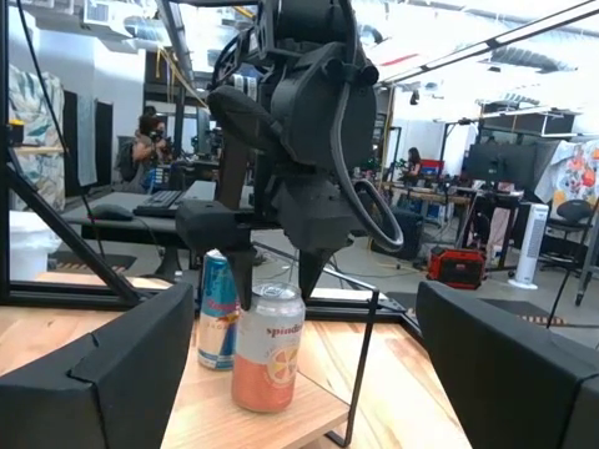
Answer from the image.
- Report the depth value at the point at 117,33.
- Approximately 4.624 metres.
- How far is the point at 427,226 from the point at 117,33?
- Approximately 4.469 metres.
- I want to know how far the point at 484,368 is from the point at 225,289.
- Approximately 0.391 metres.
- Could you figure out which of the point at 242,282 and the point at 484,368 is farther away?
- The point at 242,282.
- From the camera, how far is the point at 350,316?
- Approximately 0.790 metres.
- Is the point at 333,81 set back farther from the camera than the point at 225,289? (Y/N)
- N.
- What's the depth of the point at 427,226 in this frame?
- Approximately 5.289 metres.
